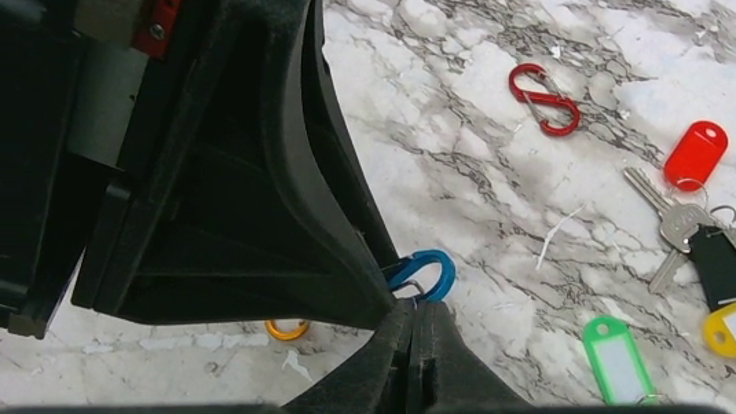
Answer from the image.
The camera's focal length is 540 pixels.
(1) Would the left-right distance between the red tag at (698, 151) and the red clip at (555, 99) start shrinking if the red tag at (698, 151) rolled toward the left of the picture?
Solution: Yes.
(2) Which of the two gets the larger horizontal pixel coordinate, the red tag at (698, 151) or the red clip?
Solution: The red tag.
